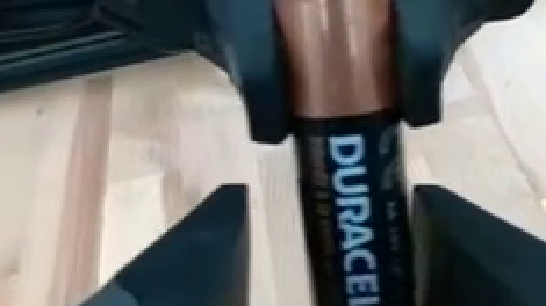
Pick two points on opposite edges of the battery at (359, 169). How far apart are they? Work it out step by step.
Real size ≈ 1.3 cm
Edge pixels: (299, 177), (400, 164)
Size in pixels = √((400 − 299)² + (177 − 164)²) = 102 px
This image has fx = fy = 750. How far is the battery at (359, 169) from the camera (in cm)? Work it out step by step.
Distance from the camera = focal length × real size ÷ size in pixels = 750 × 1.3 ÷ 102 = 9.6 cm
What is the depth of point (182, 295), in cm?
7.1
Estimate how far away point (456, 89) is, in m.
0.471
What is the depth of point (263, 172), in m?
0.442
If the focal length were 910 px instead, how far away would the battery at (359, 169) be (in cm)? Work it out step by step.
Distance from the camera = focal length × real size ÷ size in pixels = 910 × 1.3 ÷ 102 = 11.6 cm
